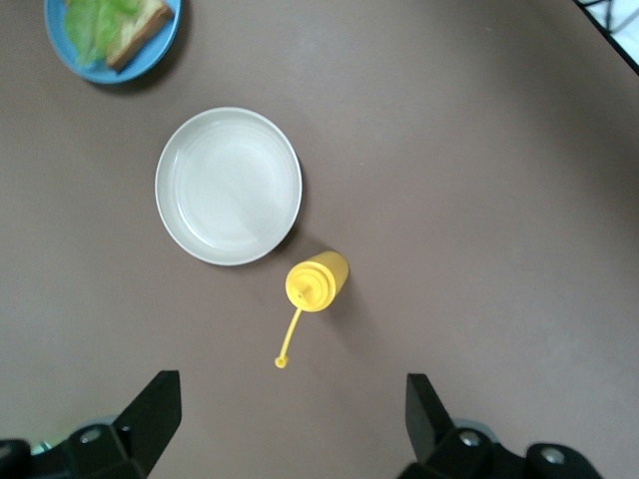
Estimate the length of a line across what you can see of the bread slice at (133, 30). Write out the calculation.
Real span ≈ 3.6 cm
Edges: (124, 22), (145, 42)
Span in pixels = √((145 - 124)² + (42 - 22)²) = 29 px
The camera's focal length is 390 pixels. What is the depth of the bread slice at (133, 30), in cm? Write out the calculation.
Distance = focal length · real span / span in pixels = 390 · 3.6 / 29 = 48.4 cm
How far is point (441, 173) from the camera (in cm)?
46.5
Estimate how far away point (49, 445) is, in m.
0.594
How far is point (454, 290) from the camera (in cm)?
47.0
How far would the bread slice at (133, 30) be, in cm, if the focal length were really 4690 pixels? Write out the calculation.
Distance = focal length · real span / span in pixels = 4690 · 3.6 / 29 = 582.2 cm
